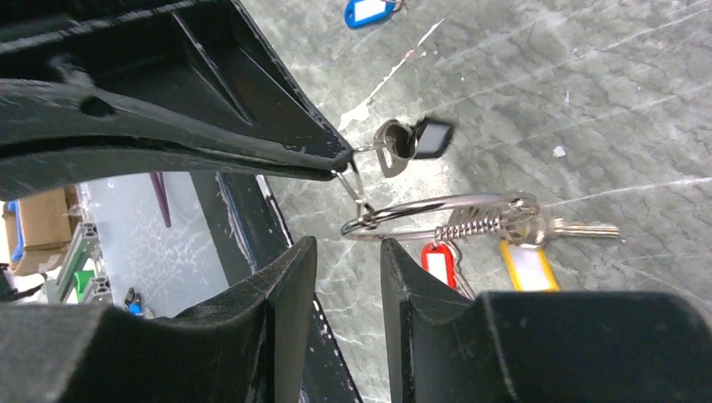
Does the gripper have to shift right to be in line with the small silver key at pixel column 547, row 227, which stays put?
Yes
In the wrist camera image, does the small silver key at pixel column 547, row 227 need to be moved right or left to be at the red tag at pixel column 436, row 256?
Left
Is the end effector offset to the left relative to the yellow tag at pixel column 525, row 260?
Yes
